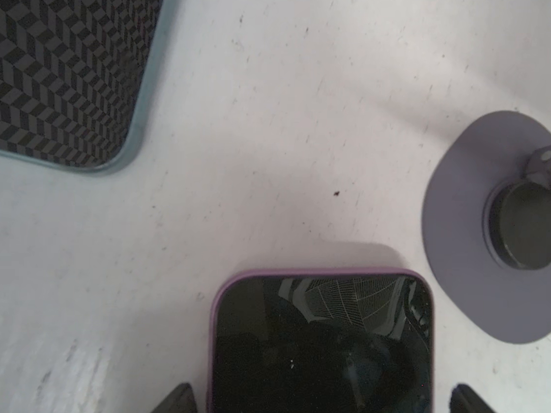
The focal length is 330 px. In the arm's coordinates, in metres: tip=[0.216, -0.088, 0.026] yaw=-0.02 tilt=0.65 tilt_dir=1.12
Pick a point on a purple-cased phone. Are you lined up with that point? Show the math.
Purple-cased phone: pixel (322, 377)
Spot straight below the gripper: (299, 382)
Offset right in the picture ≈ 0.007 m
Offset up in the picture ≈ 0.000 m
Picture right, in the arm's axes = (cos(yaw), sin(yaw)) = (cos(-0.02), sin(-0.02)) = (1.000, -0.020)
Picture up, in the arm's axes = (-sin(yaw), cos(yaw)) = (0.020, 1.000)
Move = offset right * picture right + offset up * picture up = 0.007 * (1.000, -0.020) + 0.000 * (0.020, 1.000) = (0.007, 0.000) m
Goal = tip + move = (0.216, -0.088) + (0.007, 0.000) = (0.223, -0.088) m
Distance to move = sqrt(0.007^2 + 0.000^2) = 0.007 m
Lined up (within 0.02 m)? 0.007 < 0.02, so yes
